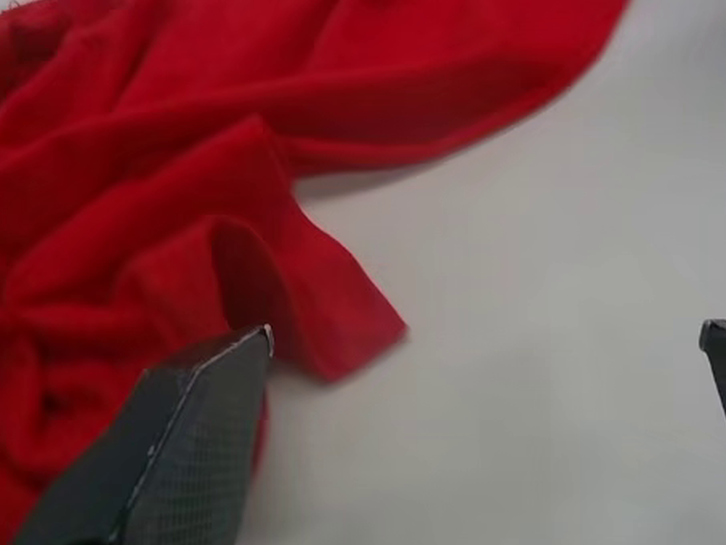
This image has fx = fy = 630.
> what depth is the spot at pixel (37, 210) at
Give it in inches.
6.7
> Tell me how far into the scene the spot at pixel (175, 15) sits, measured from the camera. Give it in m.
0.261
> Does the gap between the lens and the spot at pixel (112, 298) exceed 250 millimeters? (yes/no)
No
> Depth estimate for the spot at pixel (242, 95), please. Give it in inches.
8.1
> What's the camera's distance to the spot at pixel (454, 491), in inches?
5.3
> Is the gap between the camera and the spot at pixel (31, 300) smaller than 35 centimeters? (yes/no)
Yes
